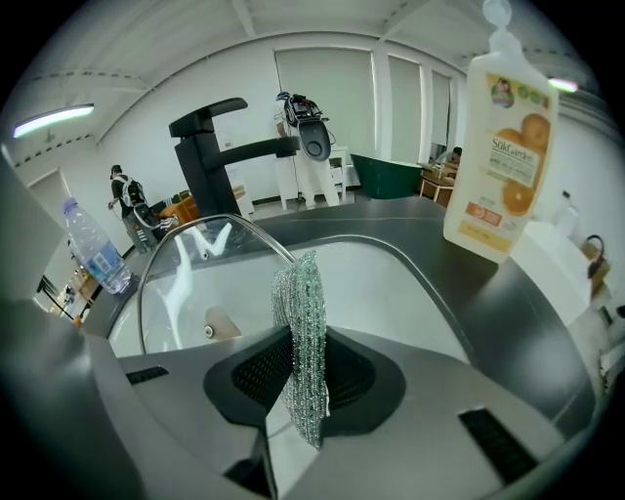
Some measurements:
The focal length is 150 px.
d_depth(the spot at pixel x=286, y=202, the spot at pixel x=203, y=211) - 201cm
straight-line distance the spot at pixel x=291, y=200 to the spot at pixel x=201, y=133 - 220cm
the spot at pixel x=201, y=133 depth value - 12cm
depth of the spot at pixel x=430, y=181 - 177cm
